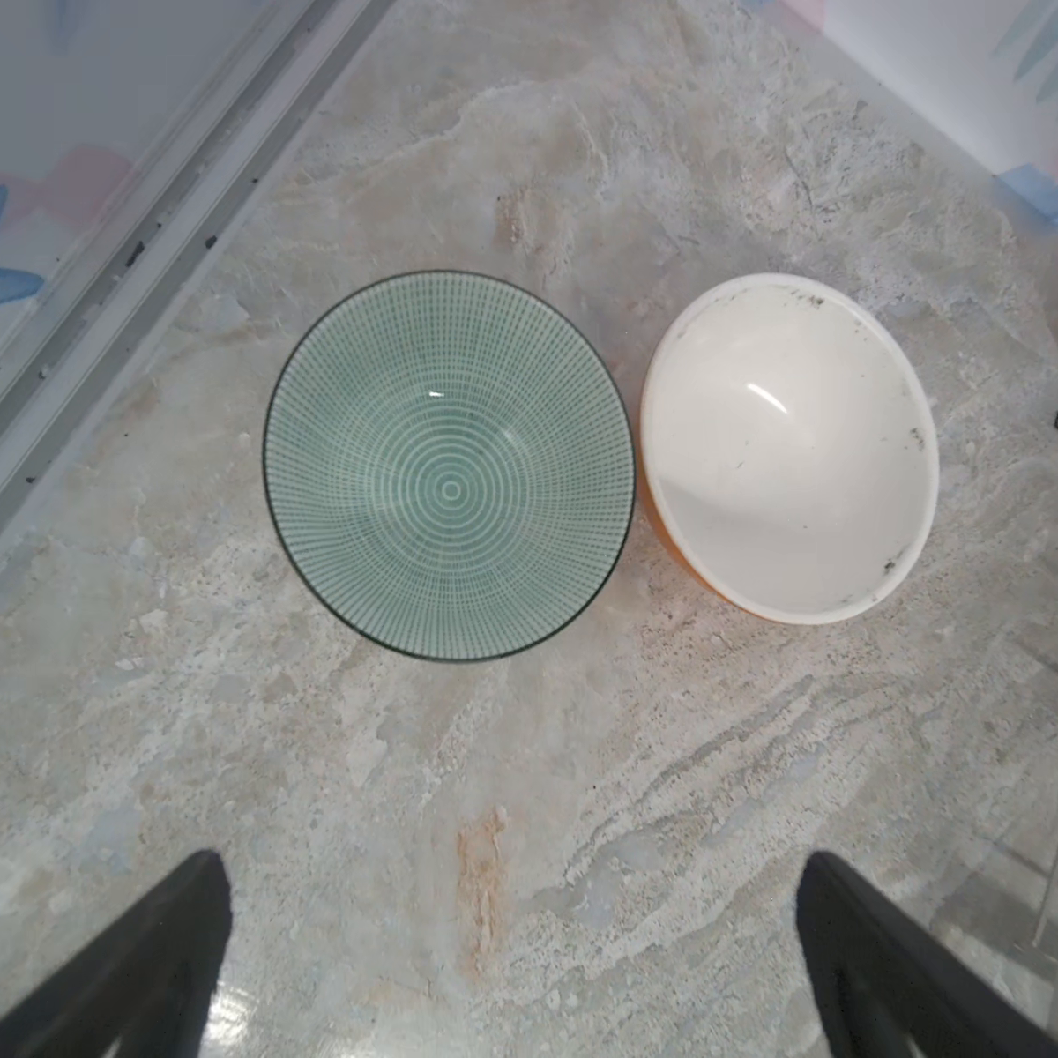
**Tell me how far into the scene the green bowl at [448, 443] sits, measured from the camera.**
0.226 m

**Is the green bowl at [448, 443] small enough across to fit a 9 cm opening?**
no

